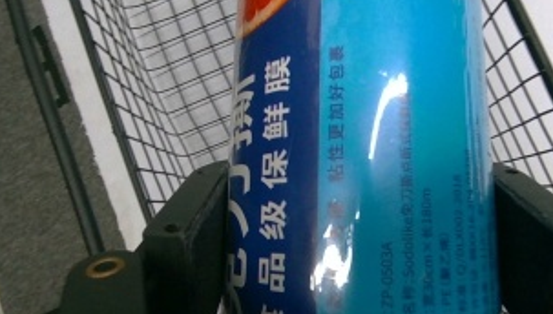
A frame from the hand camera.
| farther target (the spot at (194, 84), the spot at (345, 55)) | The spot at (194, 84). |
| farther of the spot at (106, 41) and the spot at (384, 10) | The spot at (106, 41). |
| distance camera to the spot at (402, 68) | 6.7 cm. |
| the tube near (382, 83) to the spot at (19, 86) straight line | 100.5 cm. |
